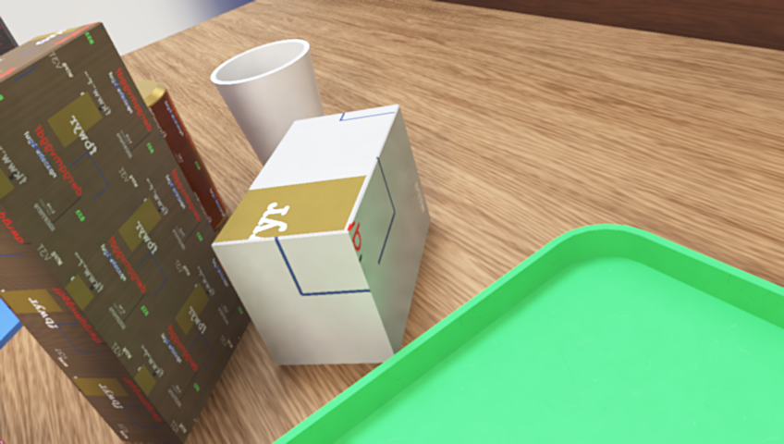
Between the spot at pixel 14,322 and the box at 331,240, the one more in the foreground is the box at 331,240.
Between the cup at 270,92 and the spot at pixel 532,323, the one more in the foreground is the spot at pixel 532,323.
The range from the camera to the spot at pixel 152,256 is 27.7 cm.
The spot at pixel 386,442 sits 25.6 cm from the camera.
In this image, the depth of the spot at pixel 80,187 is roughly 24.2 cm.
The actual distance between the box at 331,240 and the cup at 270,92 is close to 18.6 cm.
